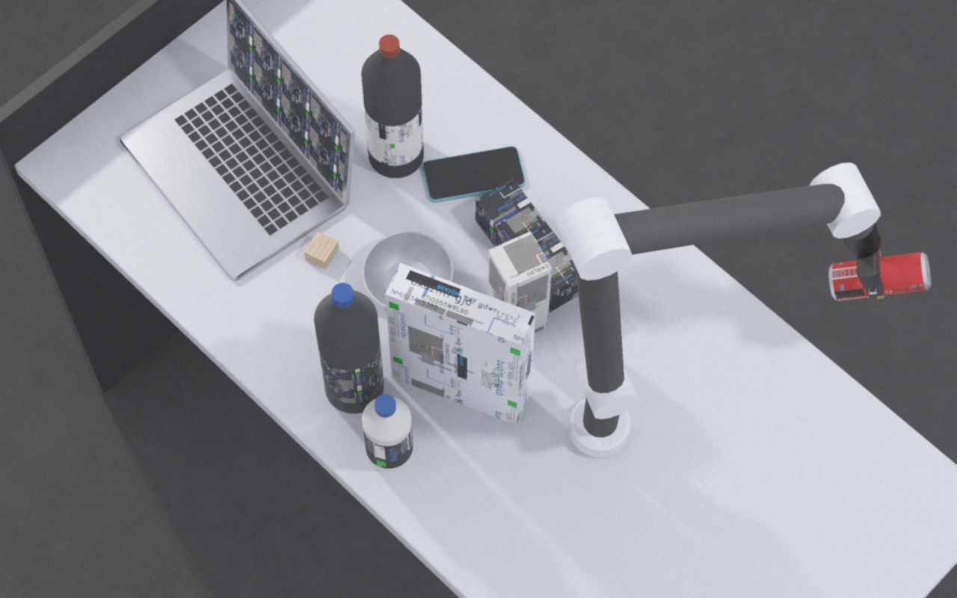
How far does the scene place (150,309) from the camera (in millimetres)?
3714

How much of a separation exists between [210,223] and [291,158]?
0.167m

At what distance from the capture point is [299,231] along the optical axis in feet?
9.713

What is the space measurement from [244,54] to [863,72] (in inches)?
65.49

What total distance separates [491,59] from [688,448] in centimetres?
155.9

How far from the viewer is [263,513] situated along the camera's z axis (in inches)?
145.62

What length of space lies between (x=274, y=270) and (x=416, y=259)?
0.217 metres

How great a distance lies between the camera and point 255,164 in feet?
9.884

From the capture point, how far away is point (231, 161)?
3.014m

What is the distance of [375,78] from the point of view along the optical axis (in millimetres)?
2797

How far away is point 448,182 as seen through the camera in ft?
9.860

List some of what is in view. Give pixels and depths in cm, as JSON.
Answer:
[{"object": "block", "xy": [321, 250], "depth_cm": 293.1}, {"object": "box", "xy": [521, 276], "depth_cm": 272.2}]

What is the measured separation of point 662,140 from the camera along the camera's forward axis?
4075mm

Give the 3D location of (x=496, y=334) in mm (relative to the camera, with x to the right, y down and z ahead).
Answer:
(25, 48, 2590)

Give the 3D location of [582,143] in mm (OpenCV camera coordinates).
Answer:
(219, -328, 4071)

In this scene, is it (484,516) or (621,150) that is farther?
(621,150)

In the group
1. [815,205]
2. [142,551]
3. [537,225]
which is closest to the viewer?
[815,205]

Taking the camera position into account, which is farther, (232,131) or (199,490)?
(199,490)
